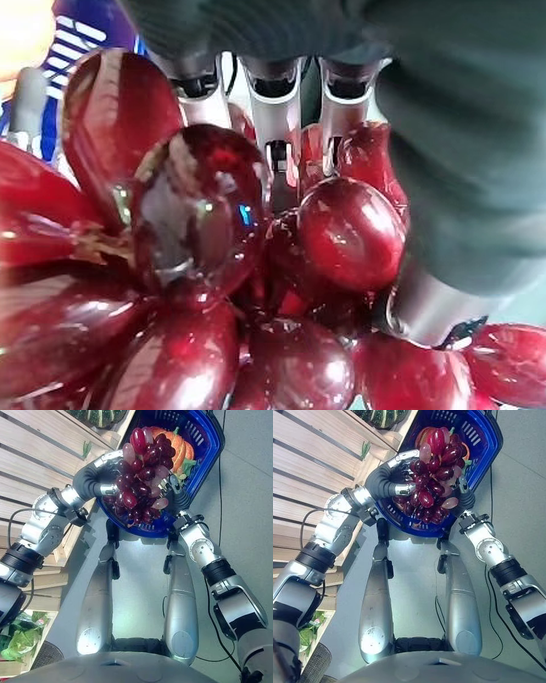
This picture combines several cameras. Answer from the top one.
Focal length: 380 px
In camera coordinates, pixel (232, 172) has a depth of 82 mm.
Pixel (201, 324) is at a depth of 87 mm.
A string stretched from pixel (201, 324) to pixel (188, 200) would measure 29 mm.
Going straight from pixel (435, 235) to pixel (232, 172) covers 42 mm.
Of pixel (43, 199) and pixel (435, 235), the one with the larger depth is pixel (43, 199).
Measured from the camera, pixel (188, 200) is 78 mm away.
